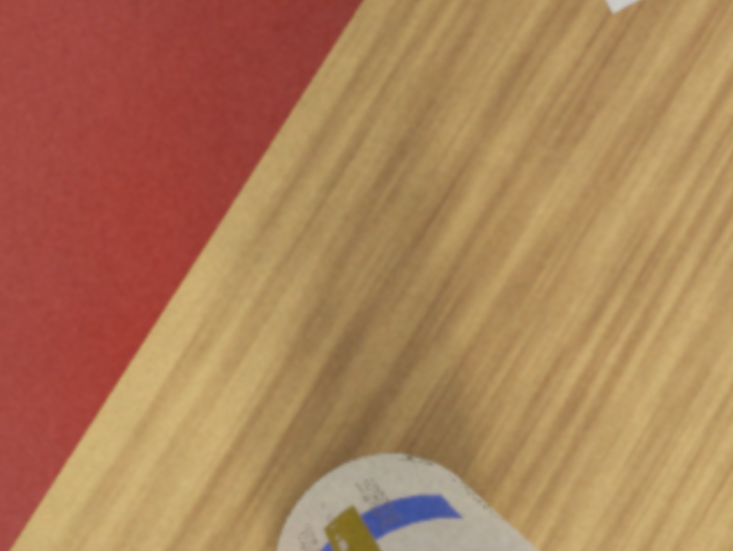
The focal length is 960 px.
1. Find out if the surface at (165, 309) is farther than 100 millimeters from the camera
Yes
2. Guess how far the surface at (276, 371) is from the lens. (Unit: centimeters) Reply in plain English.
Relative to the camera, the surface at (276, 371) sits at a depth of 22.7 centimeters.
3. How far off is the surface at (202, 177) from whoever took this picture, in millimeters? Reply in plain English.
The estimated depth of the surface at (202, 177) from the camera is 223 millimeters.
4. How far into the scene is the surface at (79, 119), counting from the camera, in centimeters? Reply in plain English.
The surface at (79, 119) has a depth from the camera of 21.8 centimeters.
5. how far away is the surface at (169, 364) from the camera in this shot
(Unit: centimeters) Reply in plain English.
The distance between the lens and the surface at (169, 364) is 22.3 centimeters.
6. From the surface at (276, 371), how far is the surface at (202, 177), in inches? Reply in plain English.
In the real scene, the surface at (276, 371) and the surface at (202, 177) are separated by 1.9 inches, point to point.
